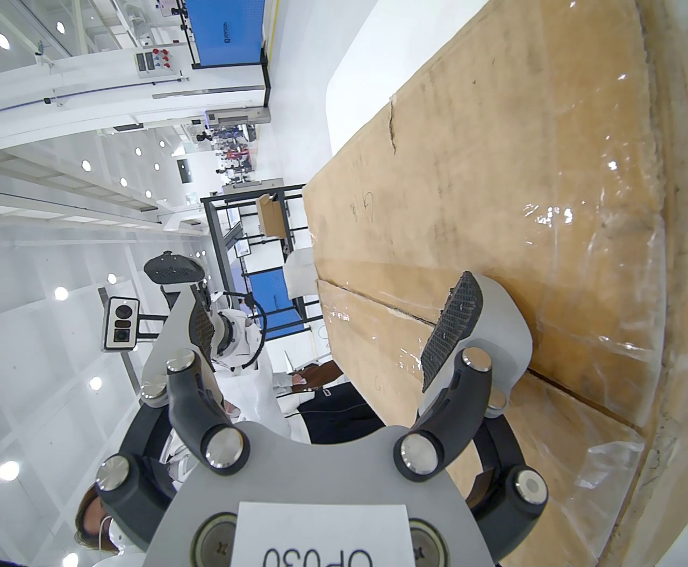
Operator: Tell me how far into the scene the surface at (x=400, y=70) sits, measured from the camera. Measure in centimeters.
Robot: The depth is 33.2 cm.
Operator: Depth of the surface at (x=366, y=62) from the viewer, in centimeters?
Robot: Estimated at 39.9 cm.
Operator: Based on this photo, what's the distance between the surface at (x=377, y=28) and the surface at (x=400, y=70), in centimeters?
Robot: They're about 8.5 cm apart.
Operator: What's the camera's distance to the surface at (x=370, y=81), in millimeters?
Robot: The camera is 405 mm from the surface at (x=370, y=81).
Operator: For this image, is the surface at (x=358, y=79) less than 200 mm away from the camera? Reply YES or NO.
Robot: NO.
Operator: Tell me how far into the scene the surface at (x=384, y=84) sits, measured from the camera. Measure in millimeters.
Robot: It's roughly 373 mm from the lens.
